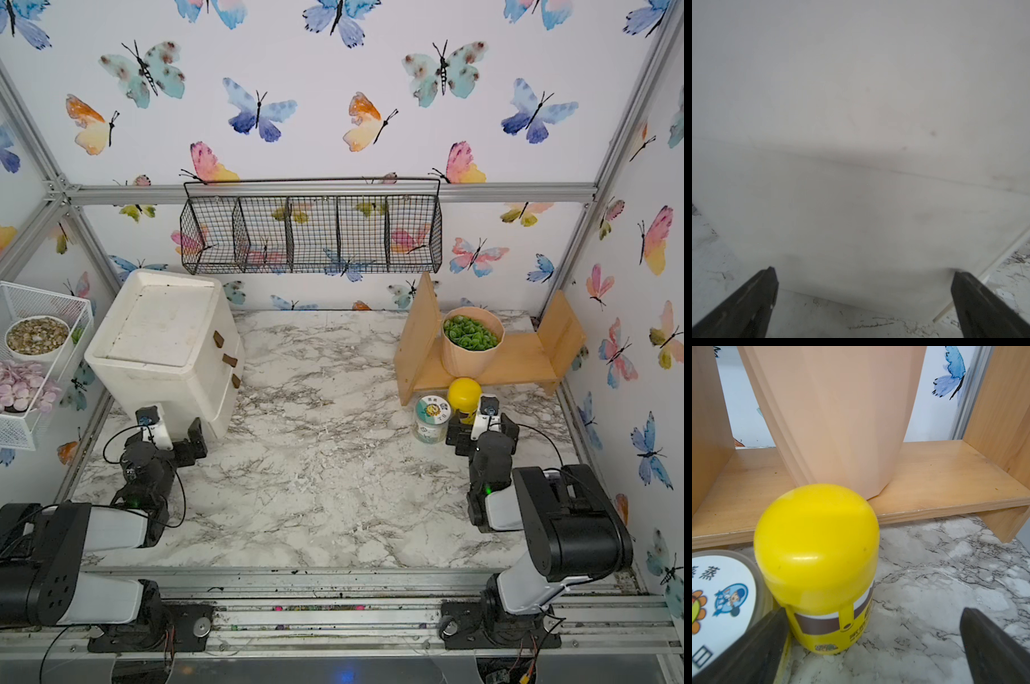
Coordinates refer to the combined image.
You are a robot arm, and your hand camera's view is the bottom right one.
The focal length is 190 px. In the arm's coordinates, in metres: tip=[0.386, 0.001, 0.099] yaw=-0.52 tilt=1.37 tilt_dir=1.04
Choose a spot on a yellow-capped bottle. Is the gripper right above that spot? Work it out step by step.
Yellow-capped bottle: at (816, 545)
Where the gripper would land: (862, 677)
Error right in the picture ~ -0.028 m
Error up in the picture ~ 0.019 m
Picture right, in the arm's axes = (cos(yaw), sin(yaw)) = (cos(-0.52), sin(-0.52)) = (0.868, -0.497)
Picture up, in the arm's axes = (-sin(yaw), cos(yaw)) = (0.497, 0.868)
Move = error right * picture right + error up * picture up = -0.028 * (0.868, -0.497) + 0.019 * (0.497, 0.868) = (-0.015, 0.030) m
Target = tip + move = (0.386, 0.001) + (-0.015, 0.030) = (0.371, 0.031) m
Distance to move = sqrt((-0.015)**2 + 0.030**2) = 0.034 m
Lined up (within 0.02 m)? 0.034 >= 0.02, so no
